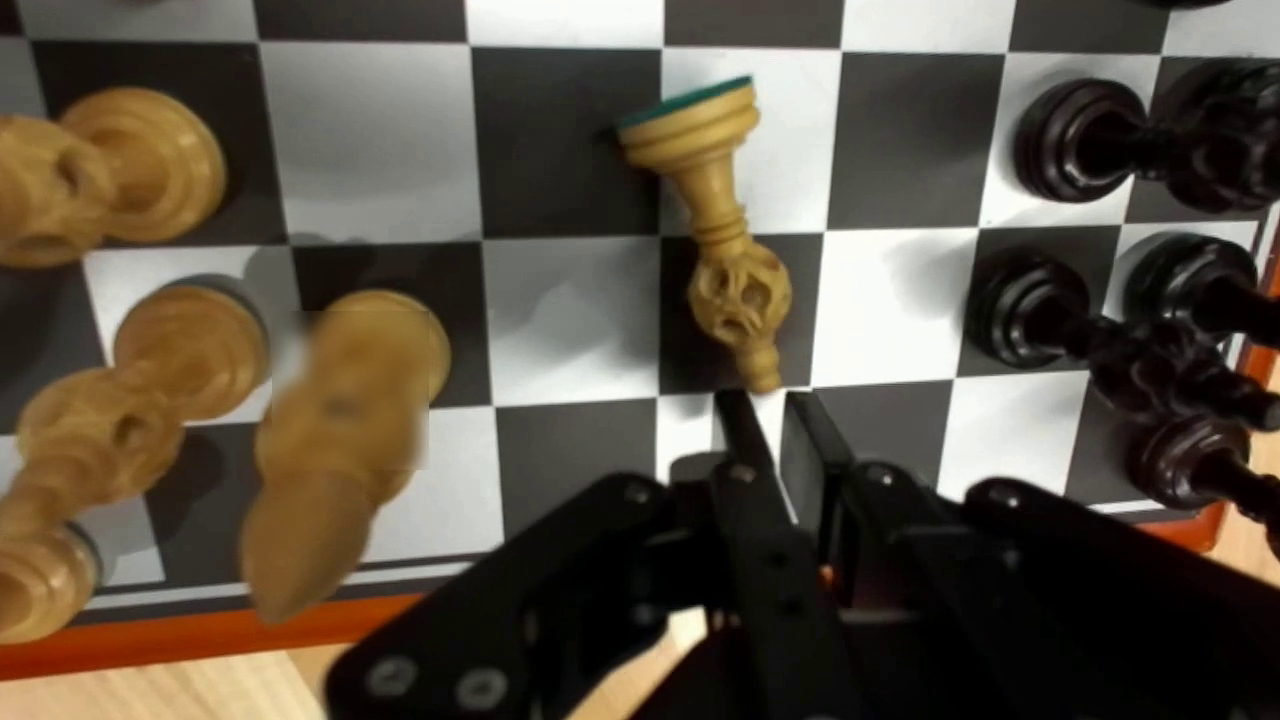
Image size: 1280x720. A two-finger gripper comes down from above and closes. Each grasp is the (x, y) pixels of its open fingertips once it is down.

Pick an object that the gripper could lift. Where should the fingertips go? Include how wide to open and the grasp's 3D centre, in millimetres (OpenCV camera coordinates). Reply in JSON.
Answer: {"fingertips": [[101, 383], [538, 491]], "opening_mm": 64, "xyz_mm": [-46, 13, 112]}

